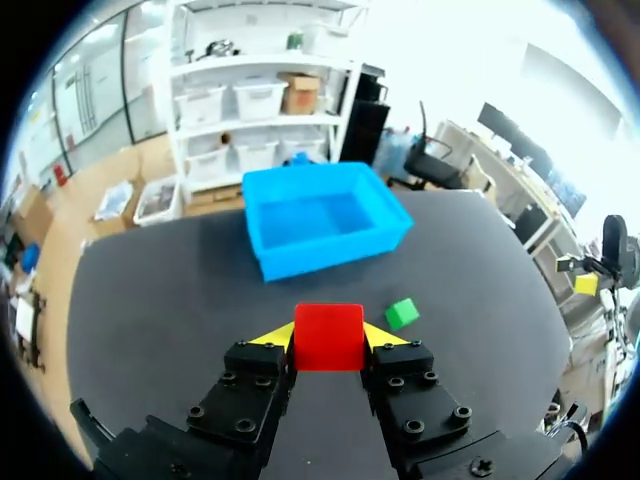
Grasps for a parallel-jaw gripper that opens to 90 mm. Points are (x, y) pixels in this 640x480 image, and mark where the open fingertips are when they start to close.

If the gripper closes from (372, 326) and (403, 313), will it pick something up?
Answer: No

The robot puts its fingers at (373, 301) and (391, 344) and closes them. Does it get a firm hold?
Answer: No

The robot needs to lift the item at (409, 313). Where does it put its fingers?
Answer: [[371, 317], [423, 315]]

